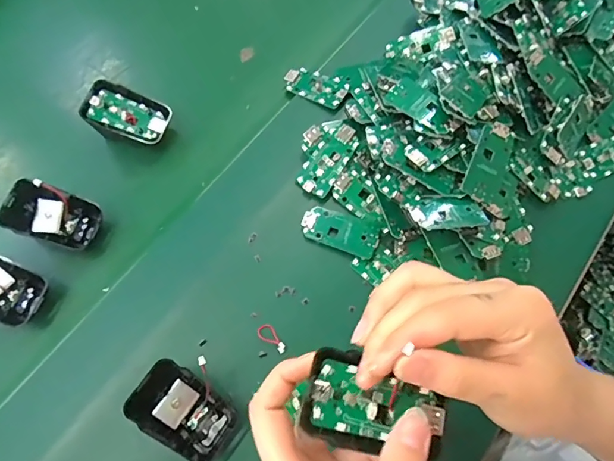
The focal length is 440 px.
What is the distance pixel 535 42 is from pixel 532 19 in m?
0.023

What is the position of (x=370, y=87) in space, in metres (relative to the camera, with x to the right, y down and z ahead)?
(0.058, -0.130, 0.399)

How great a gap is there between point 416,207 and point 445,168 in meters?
0.049

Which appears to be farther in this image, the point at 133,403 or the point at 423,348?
the point at 133,403

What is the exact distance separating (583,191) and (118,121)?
41.5cm

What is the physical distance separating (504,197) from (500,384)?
0.209m

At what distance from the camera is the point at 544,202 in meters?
0.379

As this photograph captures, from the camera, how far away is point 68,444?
31.9 centimetres

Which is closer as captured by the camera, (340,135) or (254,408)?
(254,408)

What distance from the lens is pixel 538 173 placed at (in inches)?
15.19

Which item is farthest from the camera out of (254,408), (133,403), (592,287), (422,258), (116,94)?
(592,287)

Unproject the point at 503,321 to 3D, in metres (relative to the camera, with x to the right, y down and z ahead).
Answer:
(0.092, 0.043, 0.204)

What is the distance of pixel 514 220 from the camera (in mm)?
370

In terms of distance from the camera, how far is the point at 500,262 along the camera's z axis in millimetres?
356

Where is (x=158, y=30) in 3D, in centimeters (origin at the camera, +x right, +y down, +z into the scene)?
(-34.0, -45.7, 100.1)

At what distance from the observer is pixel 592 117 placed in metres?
0.407

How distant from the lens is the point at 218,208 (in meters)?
0.382

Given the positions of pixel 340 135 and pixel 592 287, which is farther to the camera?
pixel 592 287

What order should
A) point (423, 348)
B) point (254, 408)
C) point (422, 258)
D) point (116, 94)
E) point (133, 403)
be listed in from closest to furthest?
point (423, 348) < point (254, 408) < point (133, 403) < point (422, 258) < point (116, 94)

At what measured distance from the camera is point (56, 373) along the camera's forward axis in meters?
0.336

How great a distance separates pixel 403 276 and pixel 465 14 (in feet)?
1.046

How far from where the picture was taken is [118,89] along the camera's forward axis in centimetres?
39.4

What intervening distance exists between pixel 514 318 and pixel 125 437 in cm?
27.4
